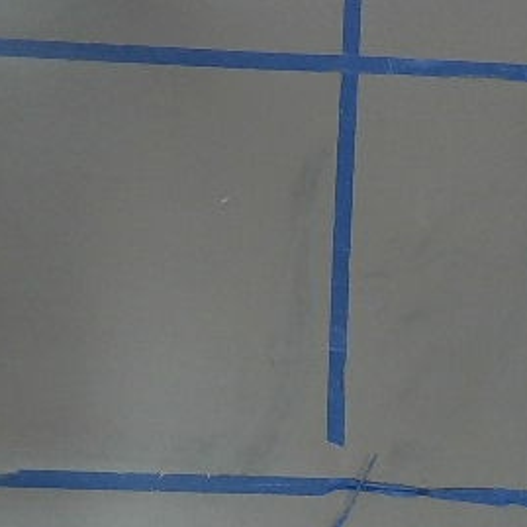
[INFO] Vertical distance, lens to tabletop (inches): 20.0
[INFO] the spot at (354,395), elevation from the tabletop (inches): 0.0
